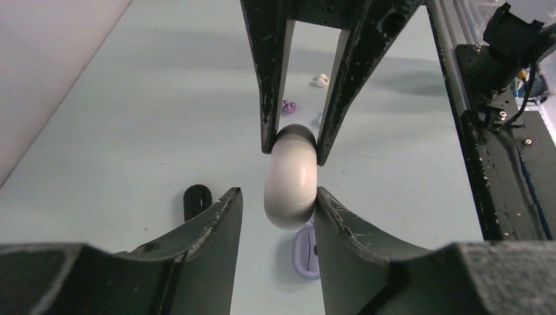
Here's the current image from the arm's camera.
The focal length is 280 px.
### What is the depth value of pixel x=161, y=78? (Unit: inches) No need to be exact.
About 21 inches from the camera.

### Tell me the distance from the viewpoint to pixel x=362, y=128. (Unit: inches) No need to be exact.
Looks like 18 inches.

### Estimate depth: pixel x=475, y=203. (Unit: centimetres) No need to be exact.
40 centimetres or so.

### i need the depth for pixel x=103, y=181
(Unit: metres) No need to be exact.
The camera is 0.43 metres from pixel x=103, y=181.

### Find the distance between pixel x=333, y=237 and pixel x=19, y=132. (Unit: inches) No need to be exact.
Roughly 23 inches in a straight line.

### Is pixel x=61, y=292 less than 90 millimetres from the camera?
Yep

